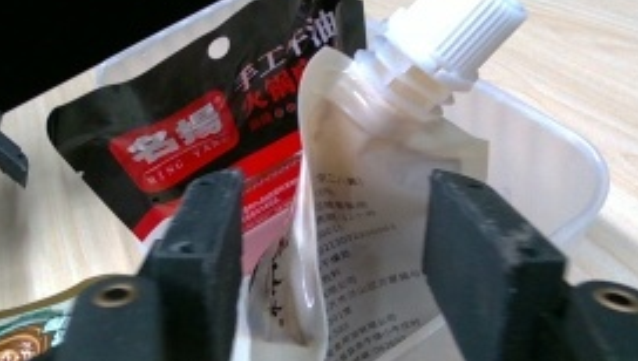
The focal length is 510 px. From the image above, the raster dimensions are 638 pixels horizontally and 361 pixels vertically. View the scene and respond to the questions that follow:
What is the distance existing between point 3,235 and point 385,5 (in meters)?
0.34

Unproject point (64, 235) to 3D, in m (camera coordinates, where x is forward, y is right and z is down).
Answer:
(0.327, -0.169, 0.037)

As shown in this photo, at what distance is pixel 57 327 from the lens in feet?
0.82

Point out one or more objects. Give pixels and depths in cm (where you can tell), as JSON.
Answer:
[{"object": "spouted pouch", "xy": [353, 230]}, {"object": "black-red pouch", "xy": [200, 125], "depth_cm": 17.4}]

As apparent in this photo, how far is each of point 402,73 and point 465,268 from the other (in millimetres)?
37

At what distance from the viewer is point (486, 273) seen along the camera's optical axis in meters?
0.08

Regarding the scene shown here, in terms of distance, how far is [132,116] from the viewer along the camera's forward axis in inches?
6.12

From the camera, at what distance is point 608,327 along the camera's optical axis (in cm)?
6.4

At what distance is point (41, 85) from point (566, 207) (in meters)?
1.08

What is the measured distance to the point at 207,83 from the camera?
0.16 meters

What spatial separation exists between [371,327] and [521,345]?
7.3 centimetres

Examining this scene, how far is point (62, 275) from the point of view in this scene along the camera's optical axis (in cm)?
30.3

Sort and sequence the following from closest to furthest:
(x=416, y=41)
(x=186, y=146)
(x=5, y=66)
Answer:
(x=416, y=41) < (x=186, y=146) < (x=5, y=66)

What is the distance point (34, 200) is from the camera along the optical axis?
36.2 cm

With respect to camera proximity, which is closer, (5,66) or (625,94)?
(625,94)

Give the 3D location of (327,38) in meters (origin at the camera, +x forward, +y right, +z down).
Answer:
(0.185, 0.003, -0.052)

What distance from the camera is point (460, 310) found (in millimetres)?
86

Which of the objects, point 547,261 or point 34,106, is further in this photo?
point 34,106
